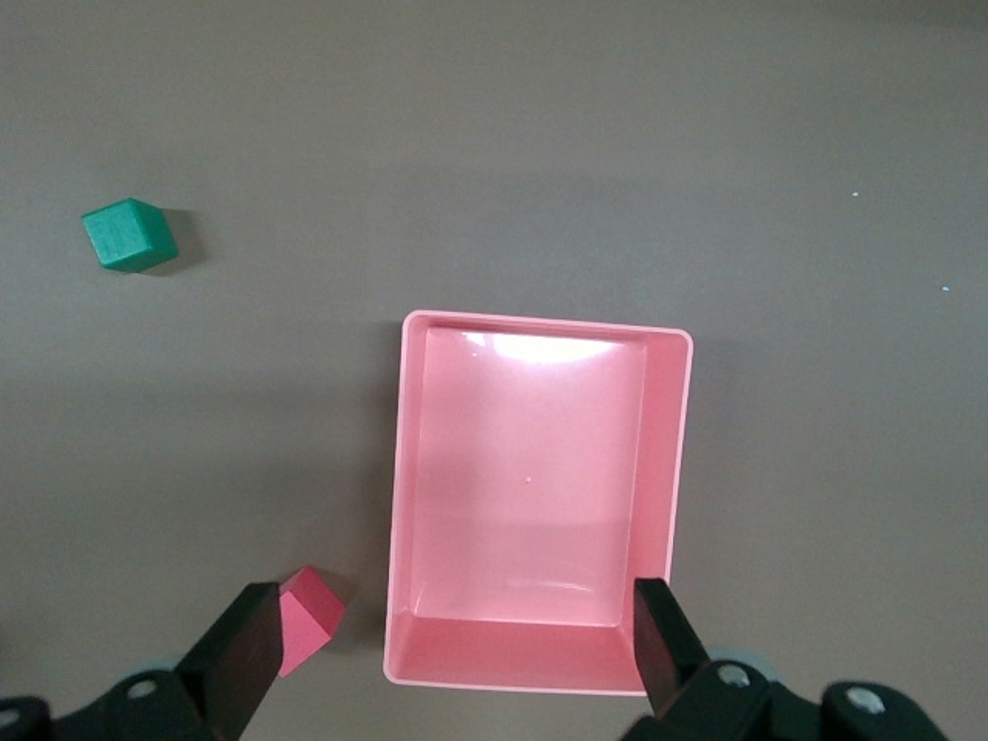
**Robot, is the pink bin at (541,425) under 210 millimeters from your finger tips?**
No.

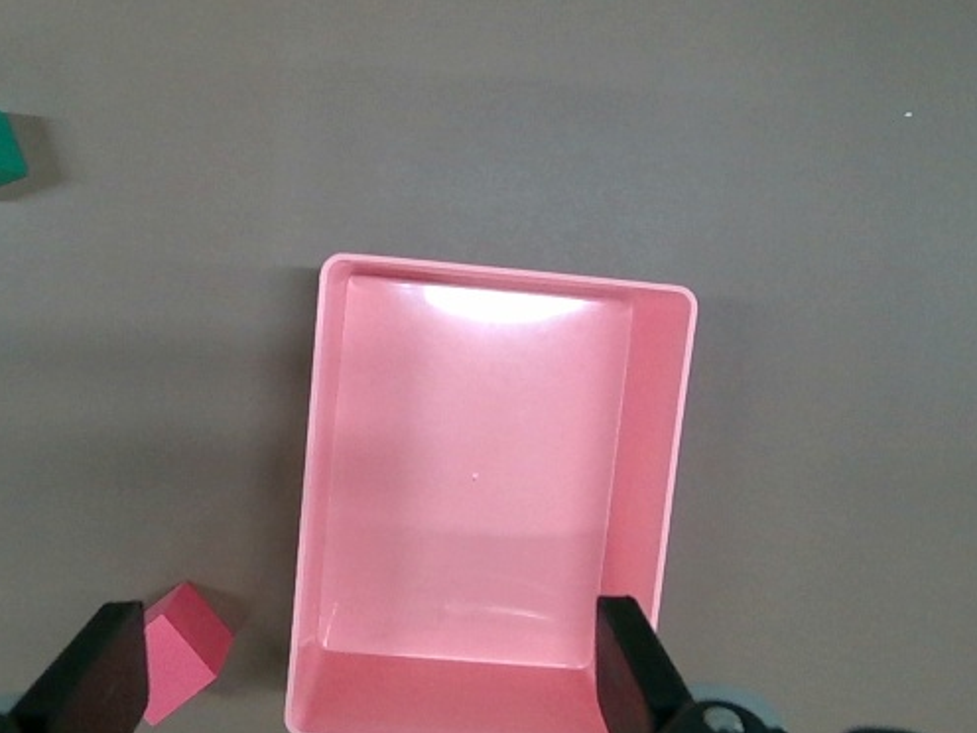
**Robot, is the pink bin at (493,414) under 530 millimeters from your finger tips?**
Yes.

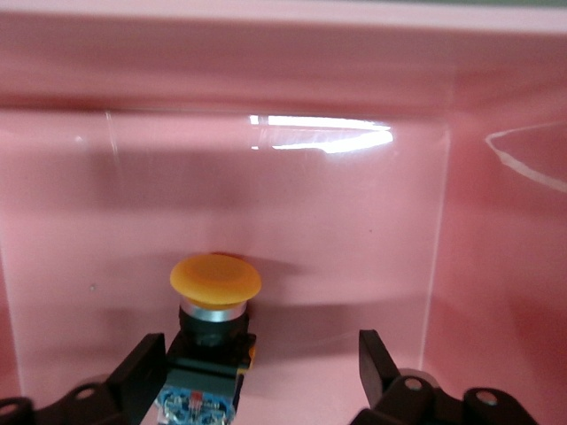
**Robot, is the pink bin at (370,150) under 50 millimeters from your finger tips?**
No.

